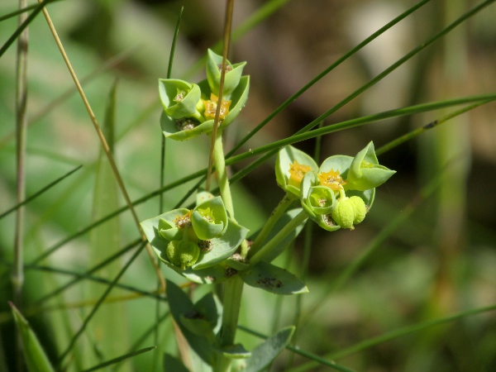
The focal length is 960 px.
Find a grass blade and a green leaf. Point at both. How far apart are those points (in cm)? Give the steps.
Grass blade: at (98, 305), depth: about 11.0 cm
Green leaf: at (104, 248), depth: about 12.7 cm
Offset in the image plane: about 0.6 cm
Depth offset = 12.7 - 11.0 = 1.7 cm
Total distance = sqrt(offset in the image plane^2 + depth offset^2) = sqrt(0.6^2 + 1.7^2) = 1.8 cm
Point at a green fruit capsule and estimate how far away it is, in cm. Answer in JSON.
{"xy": [183, 253], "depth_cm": 9.2}
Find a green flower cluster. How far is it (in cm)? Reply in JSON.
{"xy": [332, 185], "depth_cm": 9.3}
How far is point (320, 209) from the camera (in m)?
0.09
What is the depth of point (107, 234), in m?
0.13
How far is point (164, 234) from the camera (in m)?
0.09
